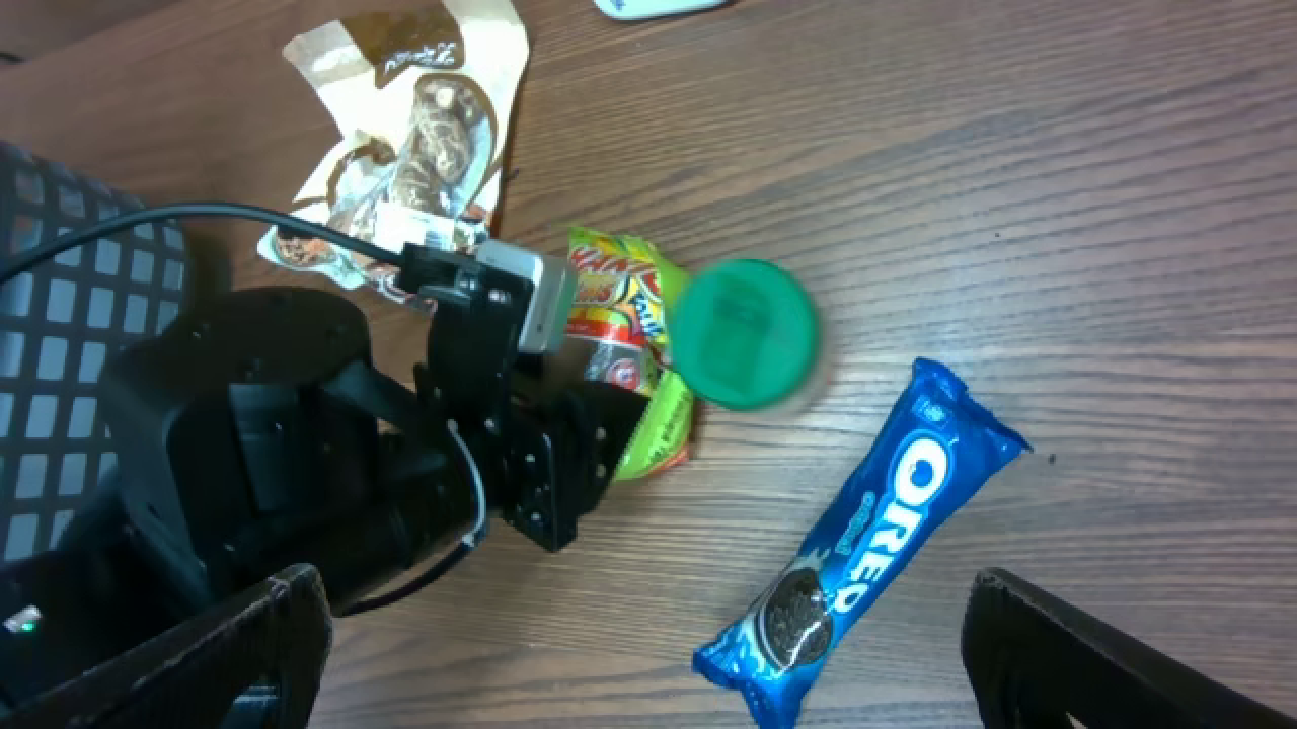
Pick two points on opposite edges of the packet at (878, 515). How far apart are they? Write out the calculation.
Actual size ≈ 17.6 cm
Endpoints: (733, 687), (974, 402)
Size in the image = √((974 − 733)² + (687 − 402)²) = 373 px
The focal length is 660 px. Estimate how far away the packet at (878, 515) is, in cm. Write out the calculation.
Depth = focal length × actual size ÷ size in the image = 660 × 17.6 ÷ 373 = 31.1 cm
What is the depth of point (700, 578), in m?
0.360
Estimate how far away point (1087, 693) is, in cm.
7.0
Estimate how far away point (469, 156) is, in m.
0.435
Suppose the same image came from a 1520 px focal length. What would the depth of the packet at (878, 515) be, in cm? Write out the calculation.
Depth = focal length × actual size ÷ size in the image = 1520 × 17.6 ÷ 373 = 71.7 cm
